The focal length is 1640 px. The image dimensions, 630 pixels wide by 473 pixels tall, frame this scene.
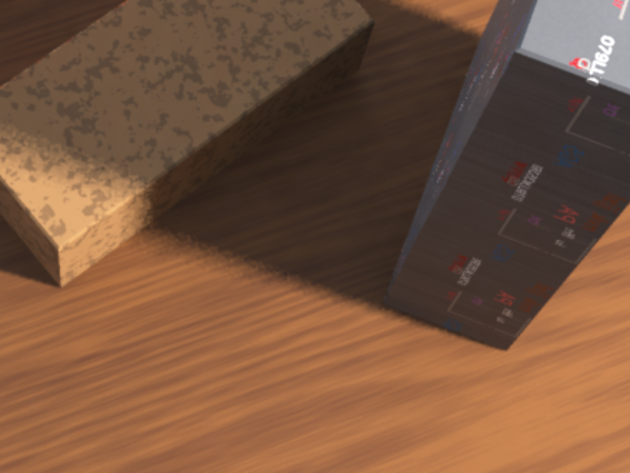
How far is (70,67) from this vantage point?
1.542ft

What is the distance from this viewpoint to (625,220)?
0.512 m

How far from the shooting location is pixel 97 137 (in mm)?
463

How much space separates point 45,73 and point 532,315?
15.4 cm

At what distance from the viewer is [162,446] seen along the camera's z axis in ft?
1.539

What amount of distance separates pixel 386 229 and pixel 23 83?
0.118 meters

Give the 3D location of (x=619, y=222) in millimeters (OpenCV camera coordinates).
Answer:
(93, -4, 511)

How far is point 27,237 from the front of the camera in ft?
1.560

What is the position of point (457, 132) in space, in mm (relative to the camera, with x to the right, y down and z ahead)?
(38, -28, 439)

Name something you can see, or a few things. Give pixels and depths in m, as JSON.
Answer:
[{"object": "box", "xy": [162, 93], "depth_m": 0.471}]

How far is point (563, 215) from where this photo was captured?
15.61 inches

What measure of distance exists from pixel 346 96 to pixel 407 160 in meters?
0.028

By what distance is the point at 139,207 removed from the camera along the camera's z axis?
0.472 metres

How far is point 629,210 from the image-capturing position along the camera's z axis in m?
0.513
